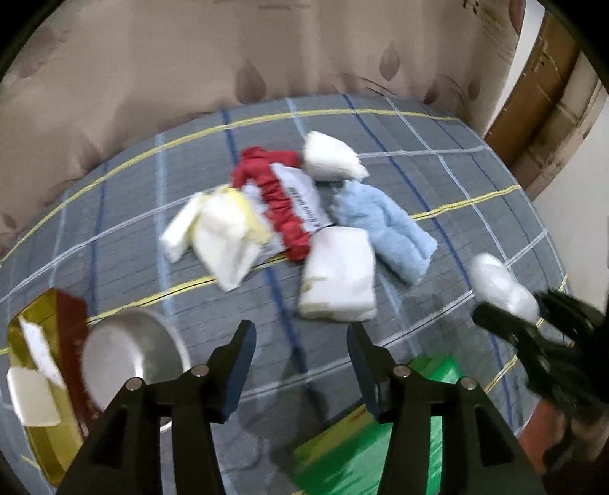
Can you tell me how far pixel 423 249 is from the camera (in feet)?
0.618

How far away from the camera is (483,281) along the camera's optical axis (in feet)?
0.393

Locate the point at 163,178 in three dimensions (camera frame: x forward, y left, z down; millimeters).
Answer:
(253, 178, -109)

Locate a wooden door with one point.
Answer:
(548,95)

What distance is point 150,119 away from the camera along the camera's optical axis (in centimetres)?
24.6

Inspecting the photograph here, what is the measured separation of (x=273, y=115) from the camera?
298 millimetres

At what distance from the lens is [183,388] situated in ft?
0.209

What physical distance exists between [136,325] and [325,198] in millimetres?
228

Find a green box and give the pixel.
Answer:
(365, 449)

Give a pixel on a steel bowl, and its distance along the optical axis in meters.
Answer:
(129, 362), 0.132 meters

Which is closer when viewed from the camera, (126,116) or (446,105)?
(126,116)

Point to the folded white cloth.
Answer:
(338, 274)

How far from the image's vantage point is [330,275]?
18.5cm

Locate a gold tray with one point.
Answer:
[37, 438]

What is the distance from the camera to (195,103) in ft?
0.869

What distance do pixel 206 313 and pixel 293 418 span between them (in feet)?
0.382

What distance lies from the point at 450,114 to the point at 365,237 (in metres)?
0.500

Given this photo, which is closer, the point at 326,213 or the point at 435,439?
the point at 435,439

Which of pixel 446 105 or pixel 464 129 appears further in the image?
pixel 446 105

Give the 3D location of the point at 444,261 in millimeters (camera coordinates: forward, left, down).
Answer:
(227, -162, -1)

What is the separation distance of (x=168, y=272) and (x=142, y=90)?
0.854ft

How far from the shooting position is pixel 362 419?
13.2 centimetres
